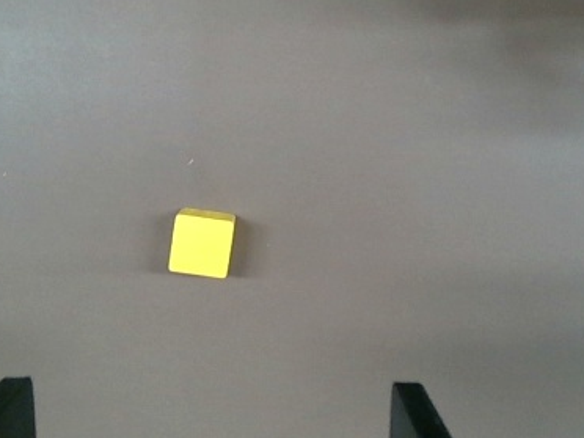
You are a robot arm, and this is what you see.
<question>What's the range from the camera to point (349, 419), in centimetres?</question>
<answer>Around 59.0 centimetres.</answer>
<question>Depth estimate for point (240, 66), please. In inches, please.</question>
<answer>Around 21.2 inches.</answer>
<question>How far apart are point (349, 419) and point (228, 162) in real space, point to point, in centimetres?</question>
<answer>Around 26.8 centimetres.</answer>
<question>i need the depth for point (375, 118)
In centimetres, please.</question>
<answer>Around 55.0 centimetres.</answer>
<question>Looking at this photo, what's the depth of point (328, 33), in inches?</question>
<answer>Around 21.2 inches.</answer>
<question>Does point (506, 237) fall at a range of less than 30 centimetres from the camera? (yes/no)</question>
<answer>No.</answer>
